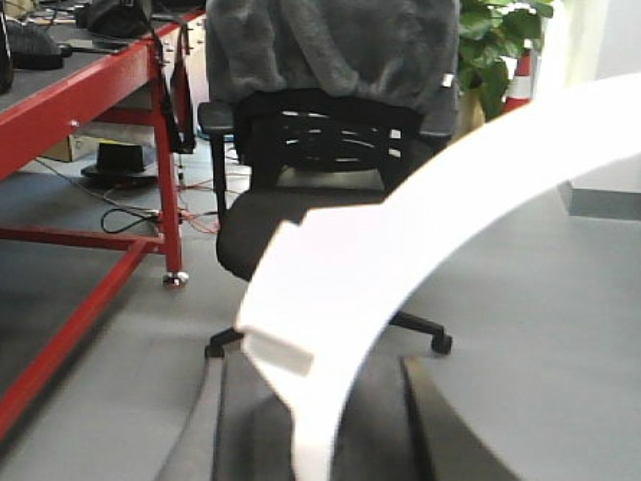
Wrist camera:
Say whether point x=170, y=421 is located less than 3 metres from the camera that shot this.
Yes.
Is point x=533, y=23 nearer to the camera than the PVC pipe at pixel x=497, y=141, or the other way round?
The PVC pipe at pixel x=497, y=141.
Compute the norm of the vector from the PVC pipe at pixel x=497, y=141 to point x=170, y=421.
1.66 metres.
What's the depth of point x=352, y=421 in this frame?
0.09 metres.
